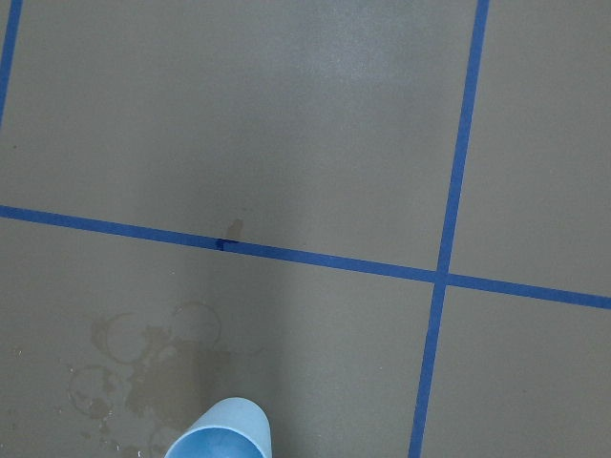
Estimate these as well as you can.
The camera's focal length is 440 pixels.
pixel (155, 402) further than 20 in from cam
No
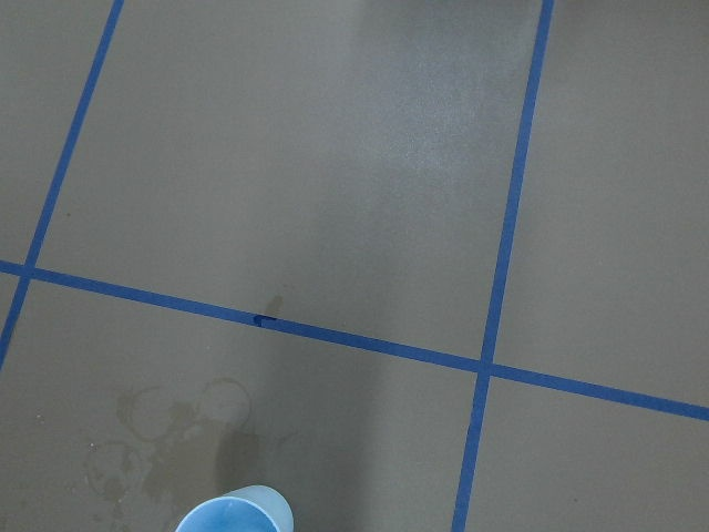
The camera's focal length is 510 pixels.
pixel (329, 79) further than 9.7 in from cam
Yes
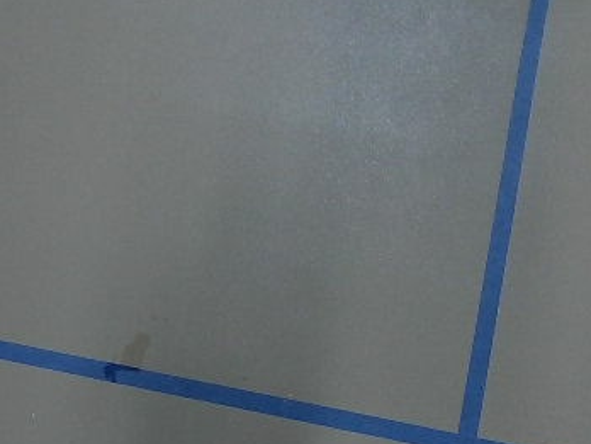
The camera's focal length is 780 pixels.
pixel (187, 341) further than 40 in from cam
No
